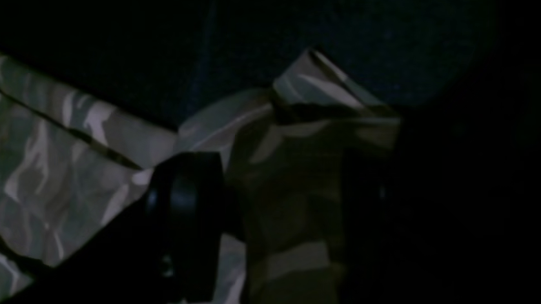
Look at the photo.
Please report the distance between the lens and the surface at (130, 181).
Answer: The range from the camera to the surface at (130, 181) is 16cm.
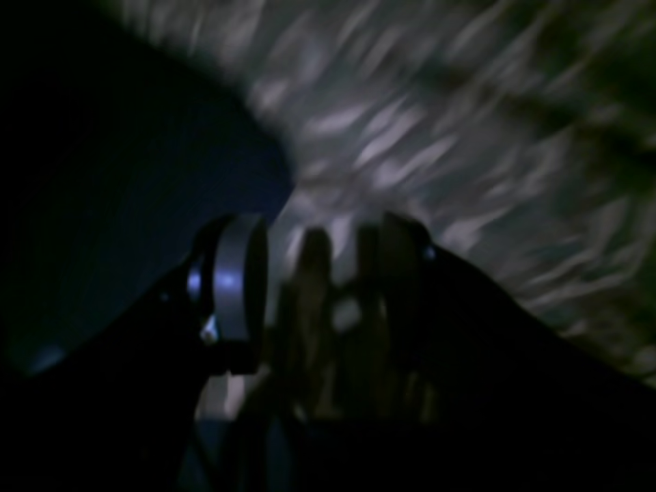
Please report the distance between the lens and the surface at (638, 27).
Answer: The range from the camera to the surface at (638, 27) is 27cm.
